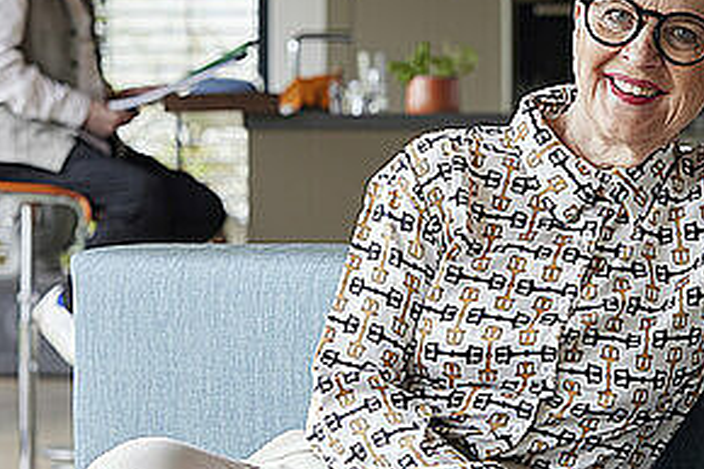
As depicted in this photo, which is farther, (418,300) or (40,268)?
(40,268)

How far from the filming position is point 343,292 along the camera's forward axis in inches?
85.0

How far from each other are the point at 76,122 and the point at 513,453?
2723 millimetres

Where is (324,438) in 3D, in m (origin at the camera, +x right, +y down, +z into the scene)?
(-0.03, 0.21, 2.13)

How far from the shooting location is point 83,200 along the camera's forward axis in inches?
184

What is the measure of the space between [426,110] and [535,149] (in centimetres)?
371

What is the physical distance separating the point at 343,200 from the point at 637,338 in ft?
11.6

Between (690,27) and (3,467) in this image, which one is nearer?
(690,27)

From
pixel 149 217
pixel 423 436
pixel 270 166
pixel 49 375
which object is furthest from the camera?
pixel 49 375

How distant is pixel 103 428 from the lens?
2.64 m

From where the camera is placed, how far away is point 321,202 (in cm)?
566

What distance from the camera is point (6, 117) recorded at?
185 inches

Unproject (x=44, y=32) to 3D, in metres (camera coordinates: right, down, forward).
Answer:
(-0.71, -0.46, 4.82)

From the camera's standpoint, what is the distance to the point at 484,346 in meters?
2.12

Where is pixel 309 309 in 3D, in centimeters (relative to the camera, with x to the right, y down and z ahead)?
(-5, 9, 244)

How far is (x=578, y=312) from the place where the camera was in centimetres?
211

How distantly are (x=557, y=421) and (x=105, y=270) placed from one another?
28.8 inches

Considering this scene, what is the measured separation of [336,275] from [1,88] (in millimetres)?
2410

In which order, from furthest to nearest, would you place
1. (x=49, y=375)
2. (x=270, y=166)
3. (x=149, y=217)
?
(x=49, y=375), (x=270, y=166), (x=149, y=217)

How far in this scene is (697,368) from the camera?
214 cm

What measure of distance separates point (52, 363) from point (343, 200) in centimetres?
247

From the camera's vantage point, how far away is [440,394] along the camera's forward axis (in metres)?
2.14

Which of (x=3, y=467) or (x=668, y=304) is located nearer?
(x=668, y=304)
